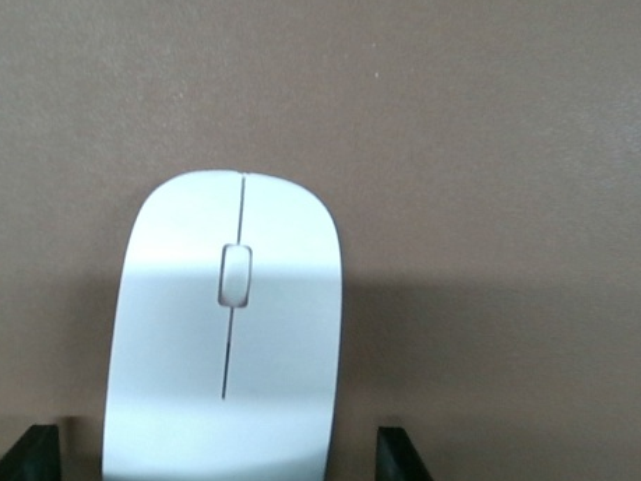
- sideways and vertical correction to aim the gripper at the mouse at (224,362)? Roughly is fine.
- 3 mm to the right, 31 mm up
